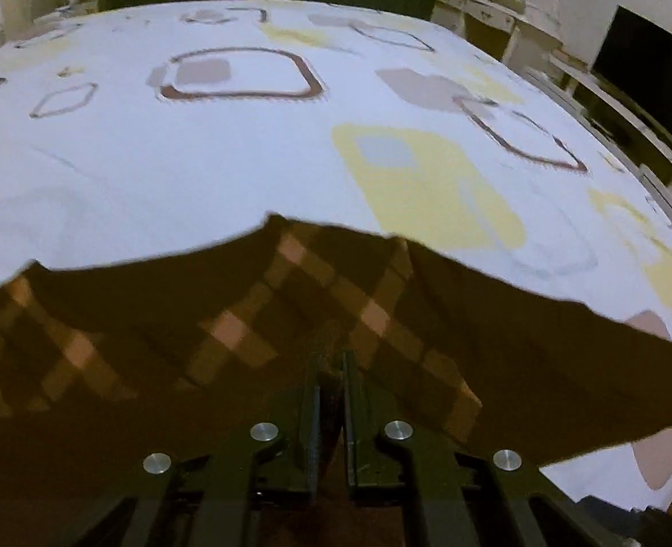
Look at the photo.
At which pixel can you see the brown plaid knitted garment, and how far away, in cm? 228,333, 19cm
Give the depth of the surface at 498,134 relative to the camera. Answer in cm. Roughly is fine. 48
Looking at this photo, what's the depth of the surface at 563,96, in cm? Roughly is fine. 140
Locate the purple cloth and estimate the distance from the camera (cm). not in the image
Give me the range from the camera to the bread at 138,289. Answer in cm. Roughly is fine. not visible
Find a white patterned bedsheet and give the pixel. 228,150
